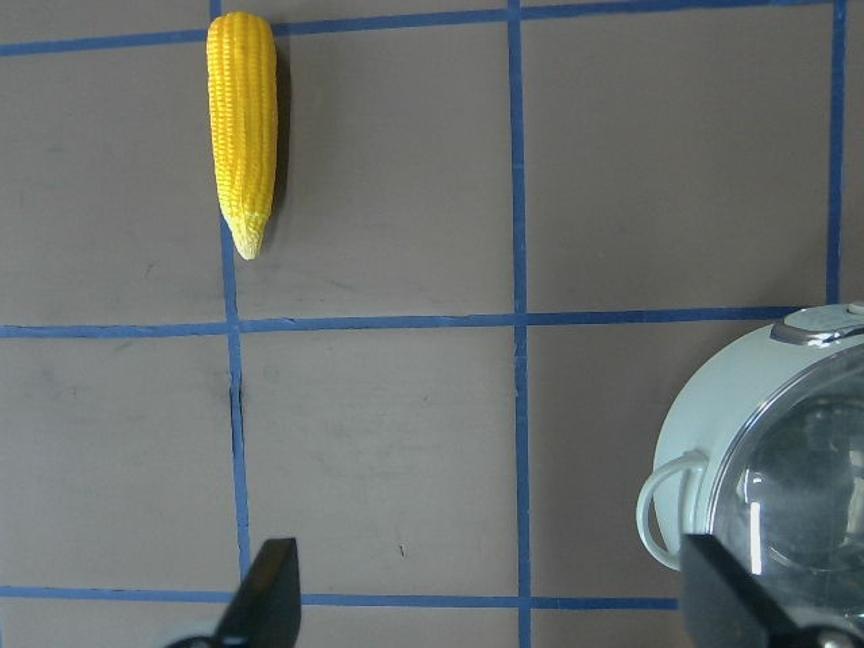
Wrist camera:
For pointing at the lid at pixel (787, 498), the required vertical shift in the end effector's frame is down.
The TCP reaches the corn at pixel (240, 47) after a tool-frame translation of 15.7 cm left, 23.1 cm up and 32.7 cm forward.
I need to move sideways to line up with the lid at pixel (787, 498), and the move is 23.2 cm right.
